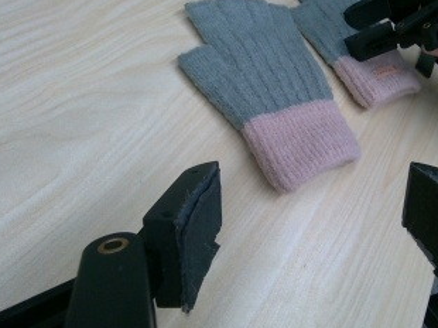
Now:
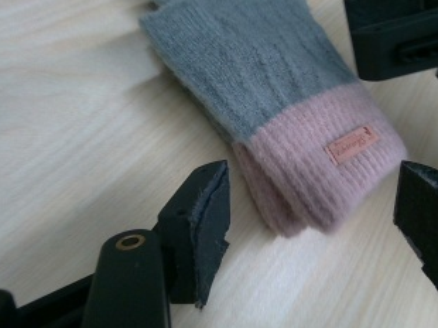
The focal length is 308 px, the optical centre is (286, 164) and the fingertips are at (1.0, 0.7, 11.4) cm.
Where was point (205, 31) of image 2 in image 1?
[216, 65]
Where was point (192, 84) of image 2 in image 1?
[208, 95]
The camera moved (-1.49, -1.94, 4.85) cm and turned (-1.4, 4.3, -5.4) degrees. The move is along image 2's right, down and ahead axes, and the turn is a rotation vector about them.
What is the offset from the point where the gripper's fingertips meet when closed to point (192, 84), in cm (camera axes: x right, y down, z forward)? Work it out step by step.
Same point in image 1: (208, 95)
Lens distortion: small, but the point shifts too little to triangulate reliably
Depth by eye ≈ 14.1 cm
Right of the camera = (x − centre x) × depth / focal length = (192 − 286) × 14.1 / 308 = -4.3 cm
Down from the camera = (y − centre y) × depth / focal length = (84 − 164) × 14.1 / 308 = -3.7 cm
From the fingertips = (right, down, depth) − fingertips = (-4.3, -3.7, 14.1) − (1.0, 0.7, 11.4) = (-5.3, -4.4, 2.7) cm
Between the fingers? no
